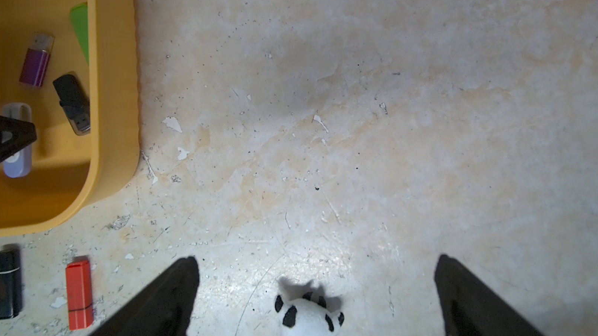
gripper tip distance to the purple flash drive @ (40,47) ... 318 mm
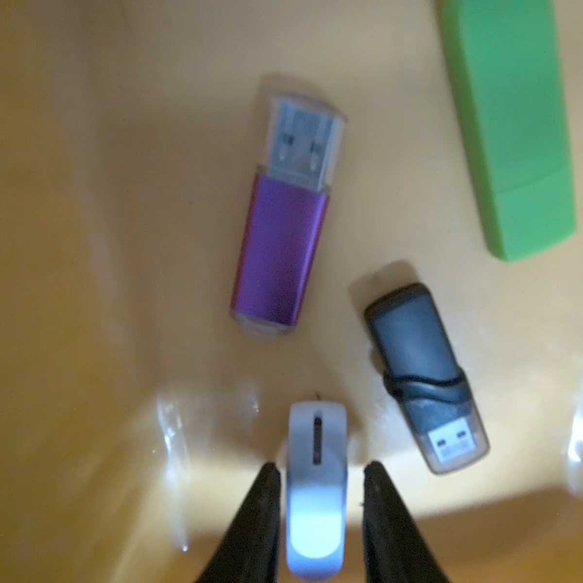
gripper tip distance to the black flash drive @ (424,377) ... 38 mm
